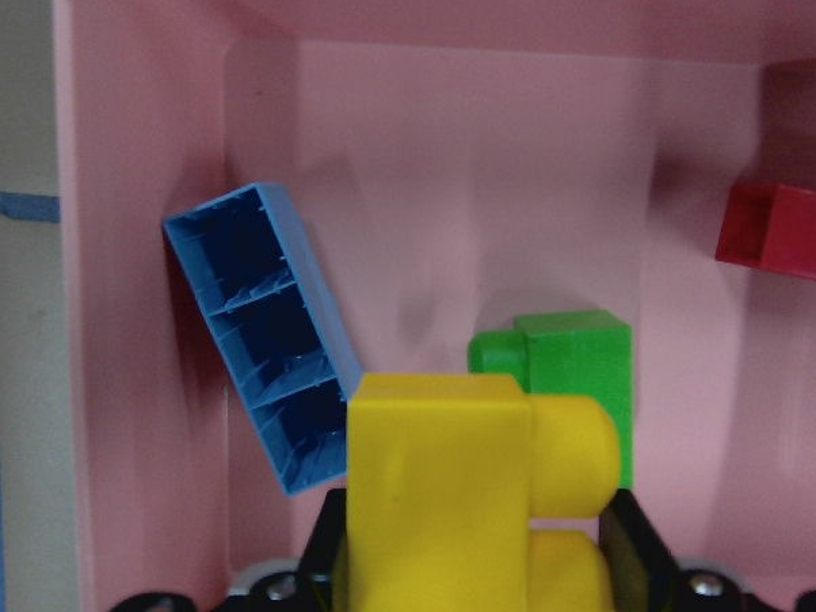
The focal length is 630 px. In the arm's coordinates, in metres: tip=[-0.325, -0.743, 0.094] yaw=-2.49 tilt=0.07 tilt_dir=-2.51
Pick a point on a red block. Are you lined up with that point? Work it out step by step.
Red block: pixel (781, 228)
Spot straight below the gripper: (486, 514)
Gap right in the image ≈ 0.116 m
Gap up in the image ≈ 0.069 m
Image right, in the arm's axes = (cos(yaw), sin(yaw)) = (cos(-2.49), sin(-2.49)) = (-0.795, -0.606)
Image up, in the arm's axes = (-sin(yaw), cos(yaw)) = (0.606, -0.795)
Move = gap right × image right + gap up × image up = 0.116 × (-0.795, -0.606) + 0.069 × (0.606, -0.795) = (-0.050, -0.125) m
Target = tip + move = (-0.325, -0.743) + (-0.050, -0.125) = (-0.375, -0.868) m
Length of the move = √((-0.050)² + (-0.125)²) = 0.135 m
Lined up (within 0.02 m)? 0.135 ≥ 0.02, so no
